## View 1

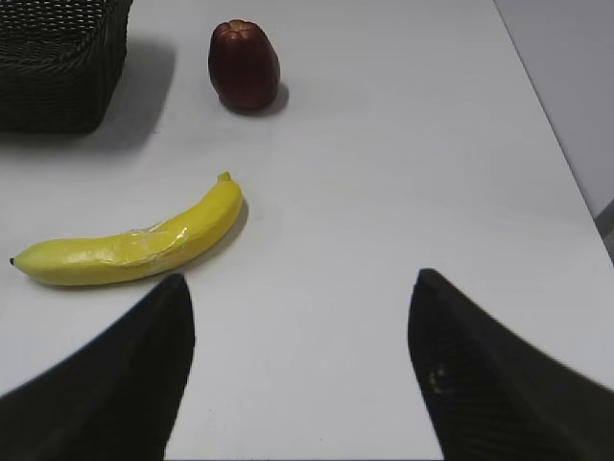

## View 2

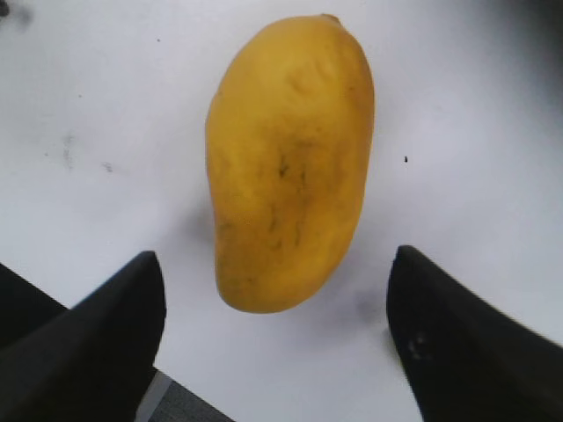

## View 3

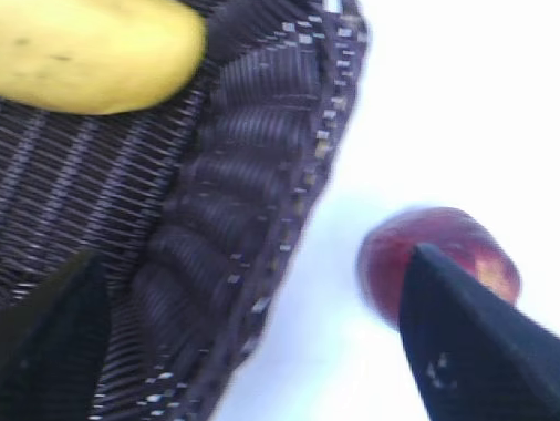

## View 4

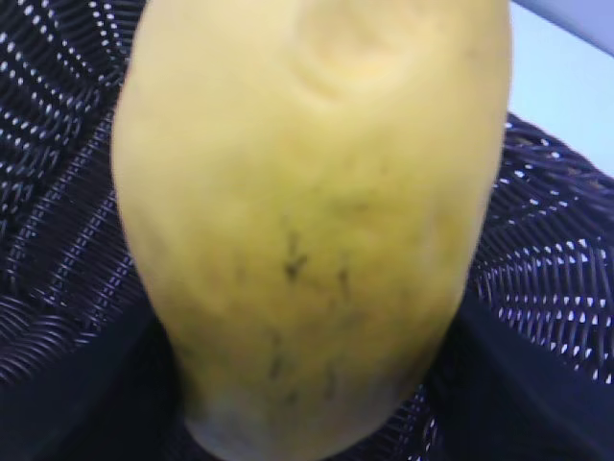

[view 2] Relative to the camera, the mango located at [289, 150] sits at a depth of 5.6 inches.
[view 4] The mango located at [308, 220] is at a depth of 2.5 inches.
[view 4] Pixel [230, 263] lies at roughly 2.7 inches from the camera.
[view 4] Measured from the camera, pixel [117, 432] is 3.0 inches away.
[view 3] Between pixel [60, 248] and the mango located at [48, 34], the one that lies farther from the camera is pixel [60, 248].
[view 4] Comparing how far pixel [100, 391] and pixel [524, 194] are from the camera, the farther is pixel [524, 194].
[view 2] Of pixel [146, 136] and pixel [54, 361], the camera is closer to pixel [54, 361].
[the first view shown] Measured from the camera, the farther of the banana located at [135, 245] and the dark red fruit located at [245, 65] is the dark red fruit.
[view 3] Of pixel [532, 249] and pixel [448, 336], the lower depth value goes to pixel [448, 336].
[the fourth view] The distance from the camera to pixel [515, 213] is 9.1 inches.
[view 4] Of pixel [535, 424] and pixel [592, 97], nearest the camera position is pixel [535, 424].
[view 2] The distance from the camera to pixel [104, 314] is 3.4 inches.
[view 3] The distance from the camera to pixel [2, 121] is 9.4 inches.
